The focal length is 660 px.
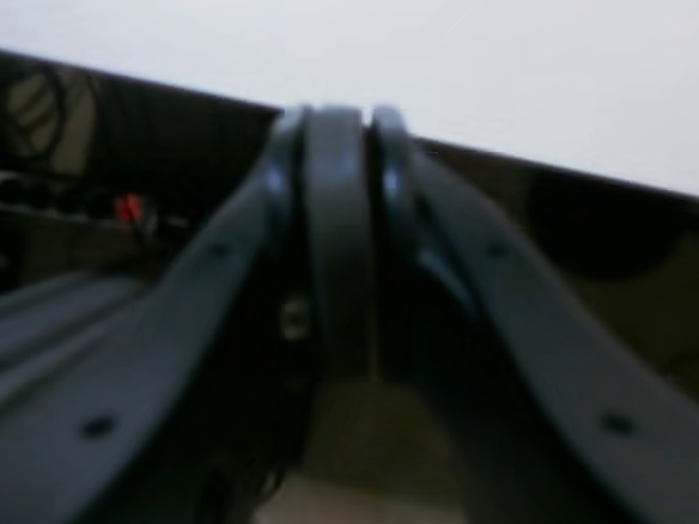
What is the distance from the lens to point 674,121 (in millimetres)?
186

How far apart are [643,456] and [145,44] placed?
0.589ft

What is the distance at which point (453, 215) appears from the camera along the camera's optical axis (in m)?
0.09

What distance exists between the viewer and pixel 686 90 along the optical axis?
0.18m

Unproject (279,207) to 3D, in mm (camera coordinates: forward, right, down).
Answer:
(92, -10, -8)

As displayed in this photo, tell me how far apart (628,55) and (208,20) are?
123mm

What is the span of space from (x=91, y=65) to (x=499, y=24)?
0.398ft

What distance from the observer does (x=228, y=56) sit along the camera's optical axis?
0.19m

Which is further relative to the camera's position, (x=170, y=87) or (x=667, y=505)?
(x=170, y=87)

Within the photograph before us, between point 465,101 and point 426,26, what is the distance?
0.079 ft

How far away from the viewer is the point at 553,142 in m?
0.19

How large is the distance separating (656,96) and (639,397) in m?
0.15

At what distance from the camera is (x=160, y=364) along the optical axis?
0.07 meters

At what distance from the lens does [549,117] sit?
187mm

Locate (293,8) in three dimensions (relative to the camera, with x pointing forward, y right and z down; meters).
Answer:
(0.186, -0.016, -0.074)

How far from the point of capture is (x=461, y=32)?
7.24 inches

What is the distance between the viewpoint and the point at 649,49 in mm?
182

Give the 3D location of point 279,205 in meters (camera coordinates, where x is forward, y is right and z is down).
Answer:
(0.092, -0.010, -0.008)

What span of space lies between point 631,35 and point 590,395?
0.15 m
